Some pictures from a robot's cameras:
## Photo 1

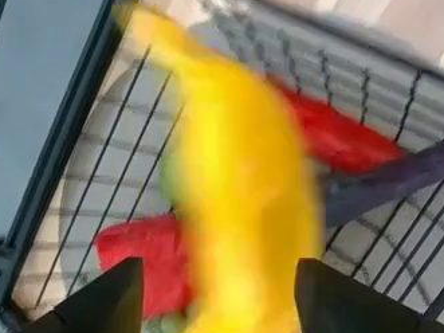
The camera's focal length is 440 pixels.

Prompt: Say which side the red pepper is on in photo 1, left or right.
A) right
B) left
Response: B)

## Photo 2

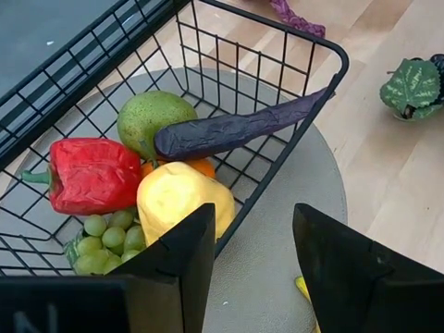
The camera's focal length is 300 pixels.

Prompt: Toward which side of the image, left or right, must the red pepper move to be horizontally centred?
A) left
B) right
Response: B)

